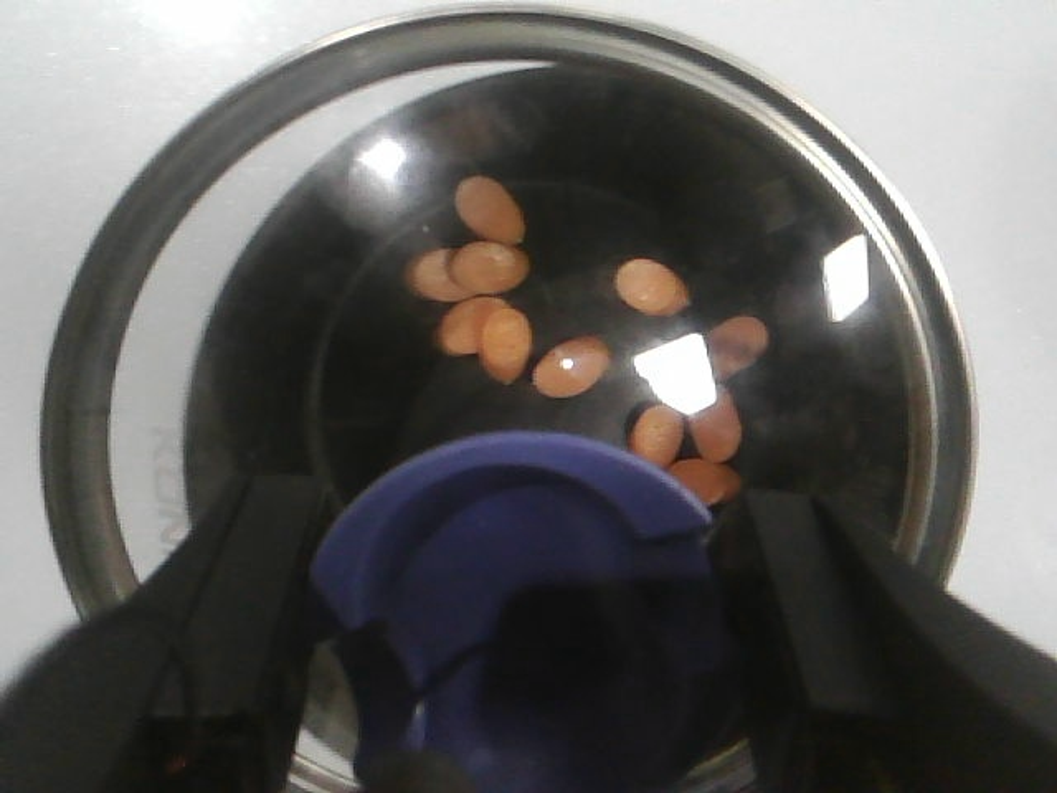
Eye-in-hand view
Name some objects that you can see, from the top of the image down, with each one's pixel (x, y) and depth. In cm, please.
- brown almond: [484, 207]; 24.8 cm
- glass lid: [383, 246]; 25.2 cm
- brown almond: [481, 266]; 24.8 cm
- brown almond: [428, 276]; 25.0 cm
- brown almond: [648, 286]; 25.3 cm
- brown almond: [459, 332]; 25.2 cm
- brown almond: [506, 339]; 24.8 cm
- brown almond: [735, 344]; 25.5 cm
- brown almond: [570, 367]; 25.3 cm
- brown almond: [715, 432]; 25.6 cm
- brown almond: [656, 436]; 25.5 cm
- brown almond: [712, 483]; 25.6 cm

